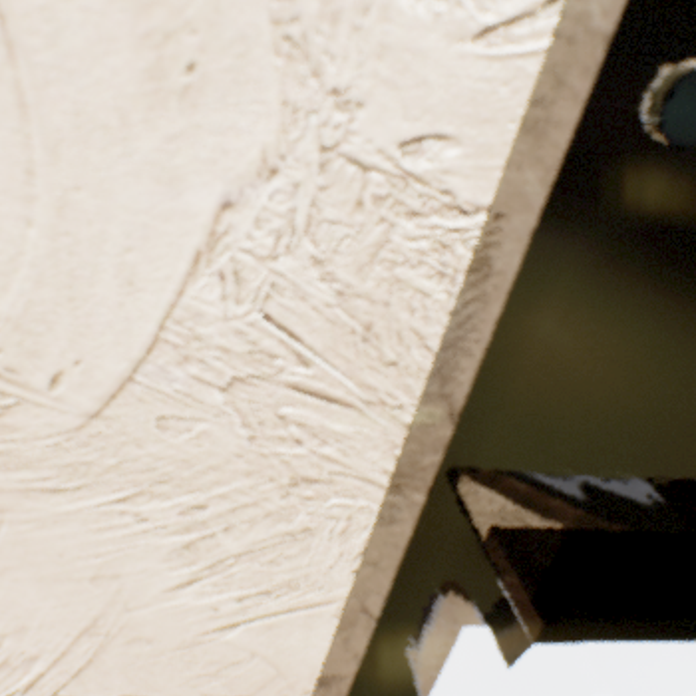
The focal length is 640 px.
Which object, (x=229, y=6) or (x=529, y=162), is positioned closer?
(x=229, y=6)

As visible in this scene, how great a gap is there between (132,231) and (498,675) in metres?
0.41

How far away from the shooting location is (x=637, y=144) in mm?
337

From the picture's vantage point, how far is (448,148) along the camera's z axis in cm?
37

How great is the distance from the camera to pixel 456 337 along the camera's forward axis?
417 millimetres

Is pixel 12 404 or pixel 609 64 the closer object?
pixel 609 64

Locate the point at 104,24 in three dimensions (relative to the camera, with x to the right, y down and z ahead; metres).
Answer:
(-0.12, -0.16, 0.30)

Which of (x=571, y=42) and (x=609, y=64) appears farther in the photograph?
(x=571, y=42)

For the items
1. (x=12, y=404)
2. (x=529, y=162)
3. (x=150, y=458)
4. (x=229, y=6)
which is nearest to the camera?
(x=229, y=6)

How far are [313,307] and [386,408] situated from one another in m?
0.10

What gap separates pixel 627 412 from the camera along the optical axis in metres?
0.44

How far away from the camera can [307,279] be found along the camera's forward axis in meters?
0.39

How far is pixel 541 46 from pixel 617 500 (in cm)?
32

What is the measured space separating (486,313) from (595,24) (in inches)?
6.3

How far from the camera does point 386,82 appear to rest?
0.34m

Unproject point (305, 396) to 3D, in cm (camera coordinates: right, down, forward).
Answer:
(-3, 3, 44)

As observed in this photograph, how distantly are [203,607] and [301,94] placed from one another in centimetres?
40

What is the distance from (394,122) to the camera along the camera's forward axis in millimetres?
354

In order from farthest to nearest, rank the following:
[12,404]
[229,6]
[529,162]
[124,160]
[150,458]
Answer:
[150,458], [12,404], [529,162], [124,160], [229,6]

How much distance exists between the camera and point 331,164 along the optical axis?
14.1 inches

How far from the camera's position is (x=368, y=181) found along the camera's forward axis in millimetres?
368

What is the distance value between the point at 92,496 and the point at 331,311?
0.69ft

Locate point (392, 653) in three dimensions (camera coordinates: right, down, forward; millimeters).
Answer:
(33, 241, 517)
